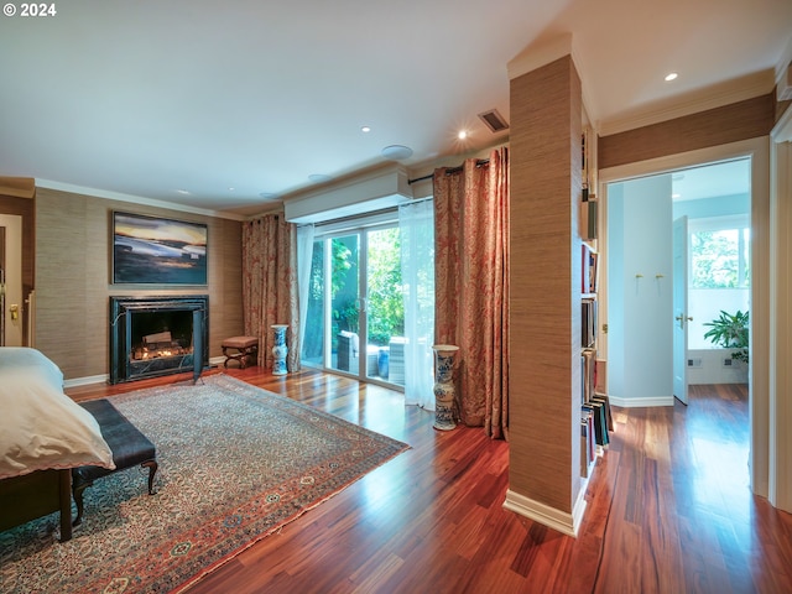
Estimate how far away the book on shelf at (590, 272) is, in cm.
209.8
